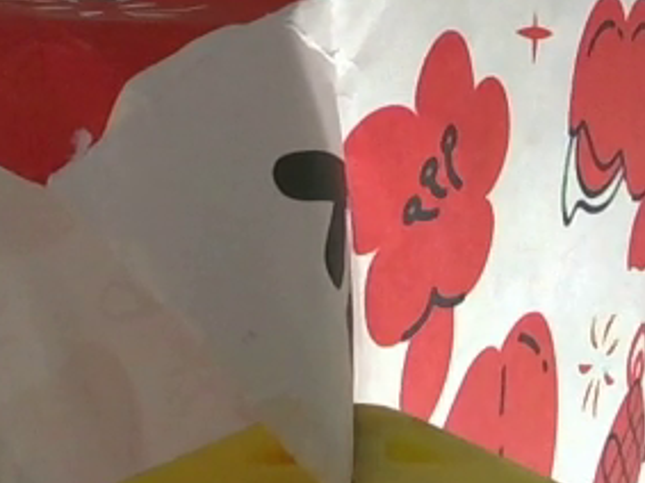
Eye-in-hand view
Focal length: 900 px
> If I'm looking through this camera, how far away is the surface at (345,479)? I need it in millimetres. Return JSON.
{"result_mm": 76}
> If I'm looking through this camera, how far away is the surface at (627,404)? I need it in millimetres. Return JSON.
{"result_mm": 207}
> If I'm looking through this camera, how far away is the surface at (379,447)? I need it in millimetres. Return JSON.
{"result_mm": 83}
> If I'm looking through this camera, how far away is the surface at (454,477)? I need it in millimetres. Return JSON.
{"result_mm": 78}
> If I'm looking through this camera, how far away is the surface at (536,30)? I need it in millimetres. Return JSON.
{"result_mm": 135}
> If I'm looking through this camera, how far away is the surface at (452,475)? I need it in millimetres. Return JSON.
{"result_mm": 78}
